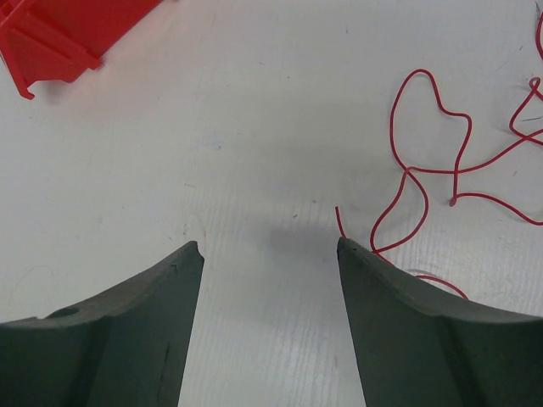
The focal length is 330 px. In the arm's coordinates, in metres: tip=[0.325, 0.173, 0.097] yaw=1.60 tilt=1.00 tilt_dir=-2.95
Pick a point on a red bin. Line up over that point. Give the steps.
Red bin: at (52, 38)
Where the gripper would land: (300, 244)
Error right in the image ≈ -0.167 m
Error up in the image ≈ 0.146 m
Image right, in the arm's axes = (cos(yaw), sin(yaw)) = (cos(1.60), sin(1.60)) = (-0.029, 1.000)
Image up, in the arm's axes = (-sin(yaw), cos(yaw)) = (-1.000, -0.029)
Move = error right · image right + error up · image up = -0.167 · (-0.029, 1.000) + 0.146 · (-1.000, -0.029) = (-0.141, -0.171) m
Target = tip + move = (0.325, 0.173) + (-0.141, -0.171) = (0.184, 0.002) m
Length of the move = √((-0.141)² + (-0.171)²) = 0.222 m
Lined up already (within 0.02 m)? 0.222 ≥ 0.02, so no
